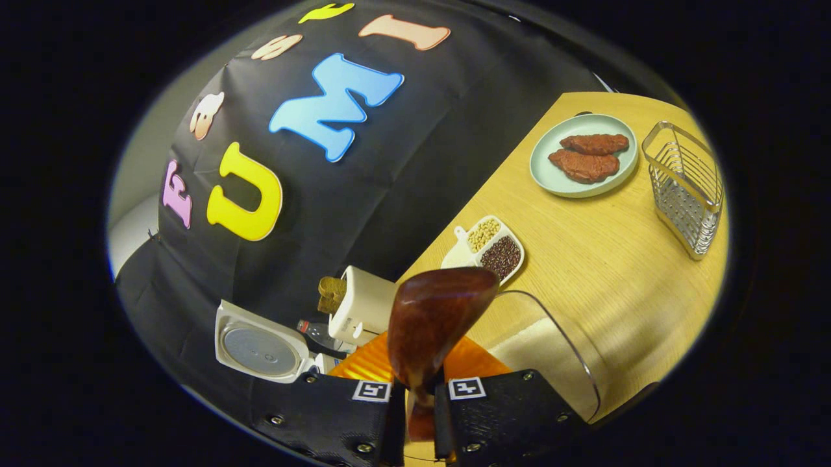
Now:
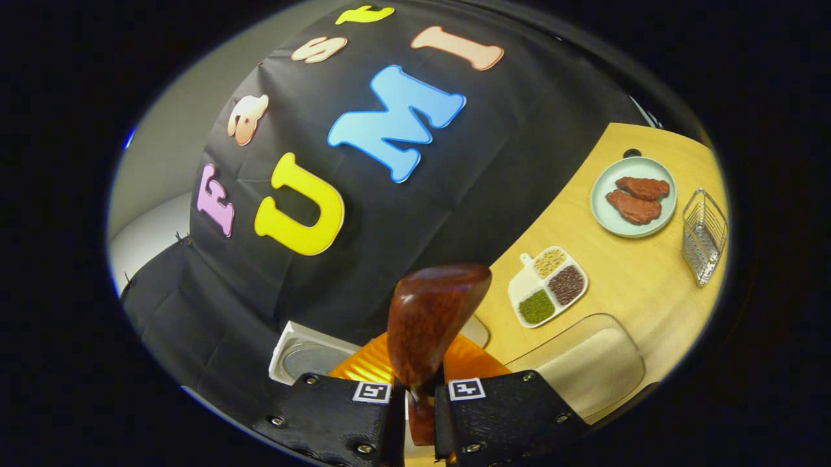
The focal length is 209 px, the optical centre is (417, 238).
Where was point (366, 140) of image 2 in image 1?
[303, 124]
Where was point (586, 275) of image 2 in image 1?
[523, 246]
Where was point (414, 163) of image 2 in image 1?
[348, 142]
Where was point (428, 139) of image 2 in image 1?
[363, 117]
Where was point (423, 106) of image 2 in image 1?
[360, 87]
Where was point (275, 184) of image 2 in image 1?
[223, 173]
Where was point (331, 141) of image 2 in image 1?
[272, 128]
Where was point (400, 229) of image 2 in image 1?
[336, 208]
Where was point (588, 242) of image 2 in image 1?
[528, 209]
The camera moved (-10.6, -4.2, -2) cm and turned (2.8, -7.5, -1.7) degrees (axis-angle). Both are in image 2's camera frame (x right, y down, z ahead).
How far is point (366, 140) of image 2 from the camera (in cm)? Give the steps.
In image 1: (303, 124)
Lens distortion: too large to triangulate
Estimated depth ≈ 51.0 cm
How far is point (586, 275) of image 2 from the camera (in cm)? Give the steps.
In image 1: (523, 246)
Lens distortion: too large to triangulate
Estimated depth ≈ 26.5 cm
